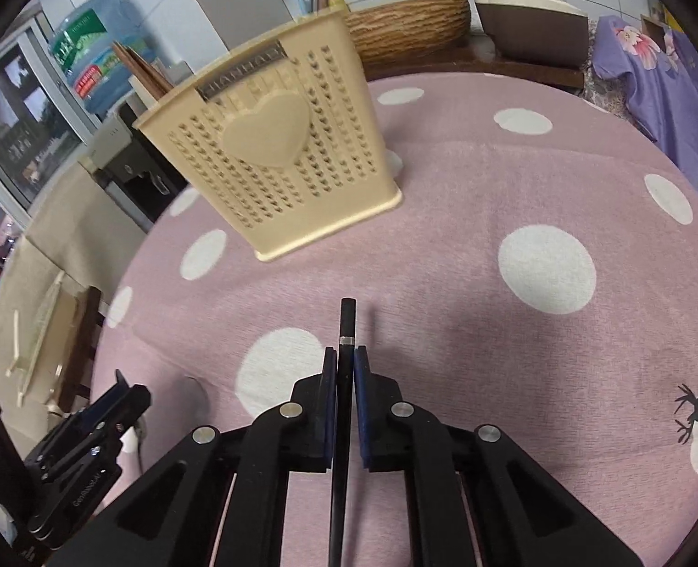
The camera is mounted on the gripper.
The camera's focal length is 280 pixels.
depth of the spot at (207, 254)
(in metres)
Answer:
0.274m.
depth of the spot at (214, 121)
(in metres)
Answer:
0.130m.
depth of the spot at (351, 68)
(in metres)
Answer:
0.125m.
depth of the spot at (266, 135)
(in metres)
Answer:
0.147m.
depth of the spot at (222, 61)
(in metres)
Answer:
0.103m.
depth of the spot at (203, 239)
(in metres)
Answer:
0.297m.
